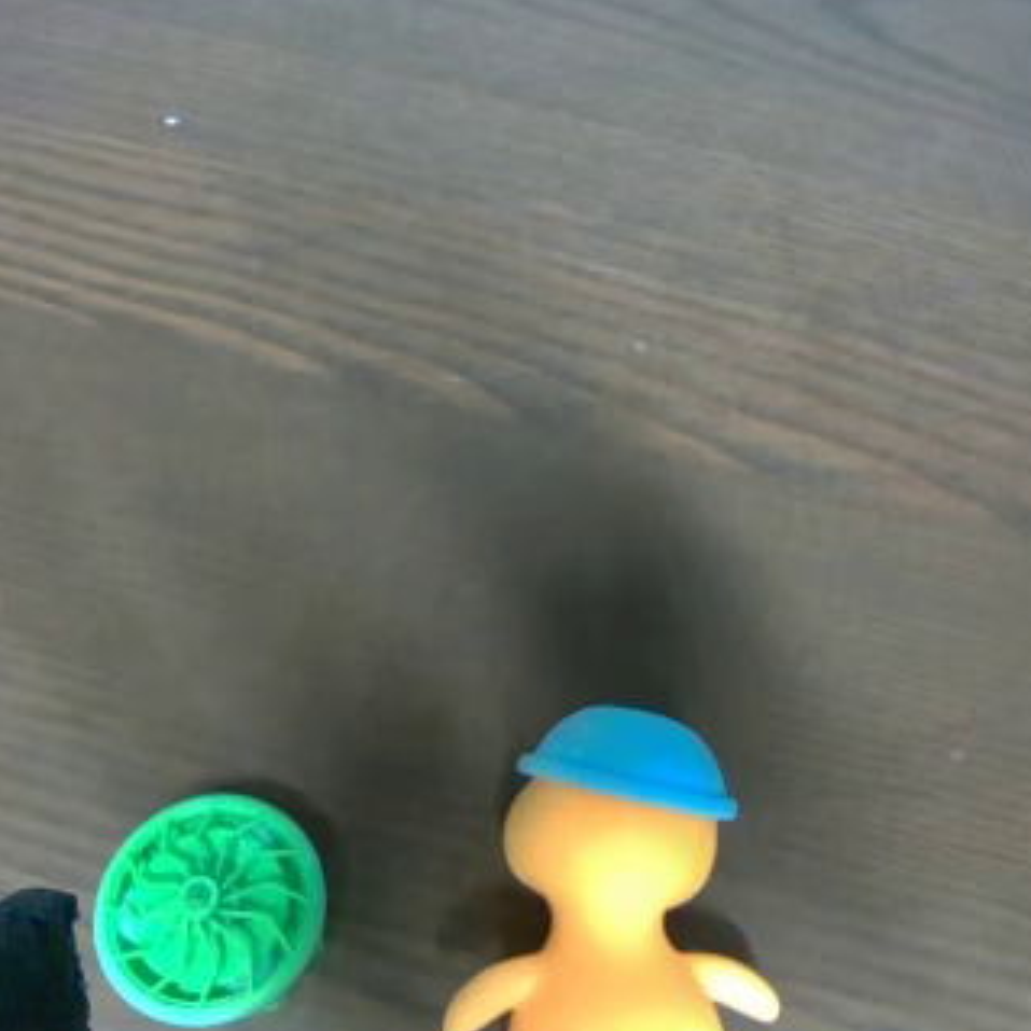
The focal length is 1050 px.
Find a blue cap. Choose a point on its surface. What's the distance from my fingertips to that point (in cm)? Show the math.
Where the fingertips would meet: pixel (558, 949), depth ≈ 9.5 cm
Blue cap: pixel (615, 751), depth ≈ 24.7 cm
Forward = object depth − fingertip depth = 24.7 − 9.5 = 15.2 cm
Right of the fingertips ≈ 1.2 cm
Down from the fingertips ≈ 0.7 cm
Straight-line distance = √(forward² + right² + down²) = √(15.2² + 1.2² + 0.7²) = 15.3 cm
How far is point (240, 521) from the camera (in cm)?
31.2
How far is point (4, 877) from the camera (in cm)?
26.2
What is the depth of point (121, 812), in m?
0.273
